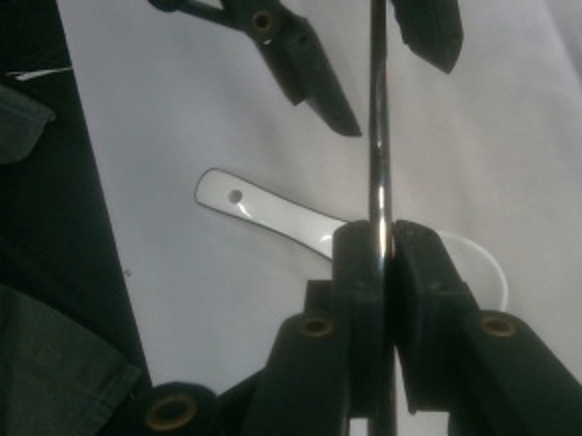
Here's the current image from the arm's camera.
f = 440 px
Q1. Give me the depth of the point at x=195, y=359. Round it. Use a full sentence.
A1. The range from the camera to the point at x=195, y=359 is 19 cm.

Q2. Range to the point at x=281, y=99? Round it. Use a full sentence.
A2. The depth of the point at x=281, y=99 is 20 cm.

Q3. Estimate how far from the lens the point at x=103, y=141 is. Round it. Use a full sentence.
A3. Relative to the camera, the point at x=103, y=141 sits at a depth of 21 cm.

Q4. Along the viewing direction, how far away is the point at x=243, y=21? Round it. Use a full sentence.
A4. From the lens, the point at x=243, y=21 is about 11 cm away.

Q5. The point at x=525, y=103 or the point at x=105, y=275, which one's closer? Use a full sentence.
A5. Of the point at x=105, y=275 and the point at x=525, y=103, the one in front from the camera's view is the point at x=525, y=103.

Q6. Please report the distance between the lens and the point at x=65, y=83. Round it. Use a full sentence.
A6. In camera coordinates, the point at x=65, y=83 has a depth of 33 cm.

